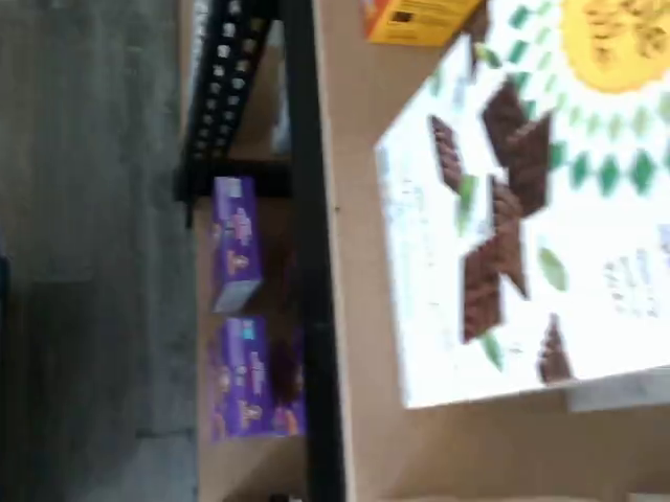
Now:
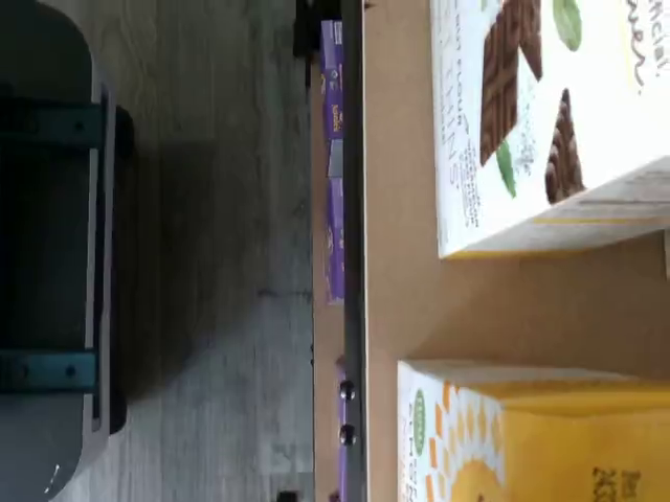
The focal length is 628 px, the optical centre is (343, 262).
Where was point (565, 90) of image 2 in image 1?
[553, 313]
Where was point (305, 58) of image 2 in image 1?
[184, 201]
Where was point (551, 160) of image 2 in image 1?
[544, 356]
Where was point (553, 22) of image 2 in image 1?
[539, 268]
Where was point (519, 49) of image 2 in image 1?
[502, 275]
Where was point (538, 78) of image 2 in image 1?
[525, 299]
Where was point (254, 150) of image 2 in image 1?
[134, 288]
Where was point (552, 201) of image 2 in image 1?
[545, 383]
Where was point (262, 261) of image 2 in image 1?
[141, 402]
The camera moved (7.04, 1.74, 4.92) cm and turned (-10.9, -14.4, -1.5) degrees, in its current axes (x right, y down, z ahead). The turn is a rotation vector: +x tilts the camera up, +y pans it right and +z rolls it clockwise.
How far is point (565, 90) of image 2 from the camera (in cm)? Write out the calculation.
Match in image 1: (553, 313)
Lens distortion: small
Corrected for the turn = (553, 313) rotated by (10.9, 14.4, 1.5) degrees = (750, 200)
Parallax in x = 750 - 565 = 185 px
Pixels from centre = 750 - 343 = 407 px
Depth = (focal length × move right - pixels from centre × move ahead) / parallax = (628 × 7.04 - 407 × 4.92) / 185 = (4421.12 - 2002.44) / 185 = 2418.68 / 185 = 13.1 cm
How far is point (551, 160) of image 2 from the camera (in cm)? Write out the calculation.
Match in image 1: (544, 356)
Lens distortion: small
Corrected for the turn = (544, 356) rotated by (10.9, 14.4, 1.5) degrees = (733, 247)
Parallax in x = 733 - 551 = 182 px
Pixels from centre = 733 - 343 = 390 px
Depth = (focal length × move right - pixels from centre × move ahead) / parallax = (628 × 7.04 - 390 × 4.92) / 182 = (4421.12 - 1918.8) / 182 = 2502.32 / 182 = 13.7 cm
